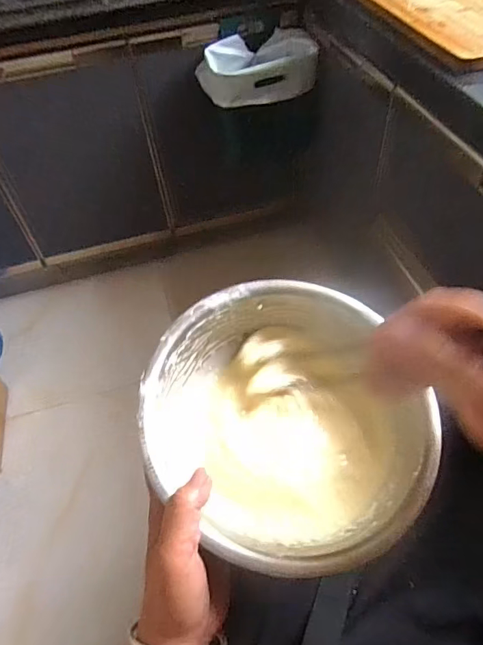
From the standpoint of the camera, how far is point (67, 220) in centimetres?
123.1

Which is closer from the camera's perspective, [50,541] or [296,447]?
[296,447]

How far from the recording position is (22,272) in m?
1.255

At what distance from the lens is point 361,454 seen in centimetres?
37.1

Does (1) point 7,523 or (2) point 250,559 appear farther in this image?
(1) point 7,523

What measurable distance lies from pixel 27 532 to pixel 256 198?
3.140ft

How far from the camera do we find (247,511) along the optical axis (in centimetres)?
34.1

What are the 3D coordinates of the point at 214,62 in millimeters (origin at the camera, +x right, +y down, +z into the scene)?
(-59, -565, 976)

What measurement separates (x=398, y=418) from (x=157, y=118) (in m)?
1.014

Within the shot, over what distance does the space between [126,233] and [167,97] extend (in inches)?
14.93

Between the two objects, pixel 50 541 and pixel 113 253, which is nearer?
pixel 50 541

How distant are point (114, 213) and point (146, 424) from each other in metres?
1.034

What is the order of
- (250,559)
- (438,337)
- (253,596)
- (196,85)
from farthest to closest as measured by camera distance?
1. (196,85)
2. (253,596)
3. (250,559)
4. (438,337)

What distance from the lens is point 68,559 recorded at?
974 mm

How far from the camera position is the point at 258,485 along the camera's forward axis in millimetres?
354

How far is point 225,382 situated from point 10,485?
85.1 centimetres

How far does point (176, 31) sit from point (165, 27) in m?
0.023

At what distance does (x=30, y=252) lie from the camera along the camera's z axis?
124.6 cm

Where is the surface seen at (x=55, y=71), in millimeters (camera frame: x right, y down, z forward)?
(-418, -564, 1008)

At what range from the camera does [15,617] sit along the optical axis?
897 millimetres

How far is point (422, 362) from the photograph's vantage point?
25.5 centimetres

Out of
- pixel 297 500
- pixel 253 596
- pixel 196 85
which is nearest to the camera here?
pixel 297 500

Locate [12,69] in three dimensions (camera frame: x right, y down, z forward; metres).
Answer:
(-0.499, -0.551, 0.977)
